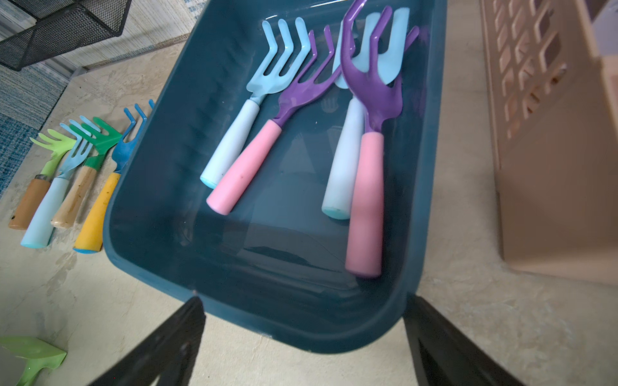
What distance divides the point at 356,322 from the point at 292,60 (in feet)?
0.909

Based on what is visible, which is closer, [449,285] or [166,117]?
[449,285]

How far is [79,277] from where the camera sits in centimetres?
28.6

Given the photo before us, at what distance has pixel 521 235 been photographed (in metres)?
0.128

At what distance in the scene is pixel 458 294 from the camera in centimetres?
15.0

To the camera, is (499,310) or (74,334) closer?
(499,310)

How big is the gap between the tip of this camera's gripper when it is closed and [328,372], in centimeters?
9.9

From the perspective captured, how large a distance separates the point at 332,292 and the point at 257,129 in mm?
184

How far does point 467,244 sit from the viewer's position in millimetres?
158

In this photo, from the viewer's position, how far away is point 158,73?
402mm

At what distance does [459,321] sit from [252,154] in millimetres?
212

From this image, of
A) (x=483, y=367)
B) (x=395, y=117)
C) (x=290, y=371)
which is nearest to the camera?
(x=483, y=367)

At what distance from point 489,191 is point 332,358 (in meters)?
0.168

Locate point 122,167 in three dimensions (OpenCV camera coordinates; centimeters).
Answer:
(-26.9, -3.4, 31.9)

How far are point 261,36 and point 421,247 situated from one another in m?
0.326

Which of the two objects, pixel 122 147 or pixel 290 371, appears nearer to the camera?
pixel 290 371

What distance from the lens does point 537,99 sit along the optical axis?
0.407 ft

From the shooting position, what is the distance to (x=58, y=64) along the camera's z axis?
0.542 metres

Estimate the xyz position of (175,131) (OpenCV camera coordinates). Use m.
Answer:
(-0.136, -0.059, 0.226)

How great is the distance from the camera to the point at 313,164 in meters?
0.218

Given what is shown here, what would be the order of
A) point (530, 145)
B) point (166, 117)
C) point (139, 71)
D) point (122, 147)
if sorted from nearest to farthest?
point (530, 145) → point (166, 117) → point (122, 147) → point (139, 71)

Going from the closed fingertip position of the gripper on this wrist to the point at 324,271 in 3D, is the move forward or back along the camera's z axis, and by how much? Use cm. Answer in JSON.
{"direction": "forward", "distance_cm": 8.5}

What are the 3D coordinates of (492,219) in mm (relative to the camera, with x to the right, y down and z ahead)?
(137, 19, 159)

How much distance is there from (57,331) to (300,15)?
0.482 metres

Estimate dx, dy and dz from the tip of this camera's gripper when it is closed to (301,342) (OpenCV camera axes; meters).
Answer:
(-0.002, 0.016, 0.008)

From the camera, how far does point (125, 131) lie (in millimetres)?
368

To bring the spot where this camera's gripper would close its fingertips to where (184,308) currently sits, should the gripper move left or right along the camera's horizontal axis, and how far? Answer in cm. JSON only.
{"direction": "left", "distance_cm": 4.9}
